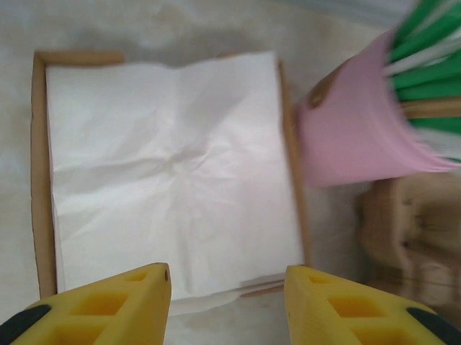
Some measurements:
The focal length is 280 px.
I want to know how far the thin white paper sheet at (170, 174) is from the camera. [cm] 23.0 cm
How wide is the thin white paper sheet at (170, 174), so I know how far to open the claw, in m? 0.197 m
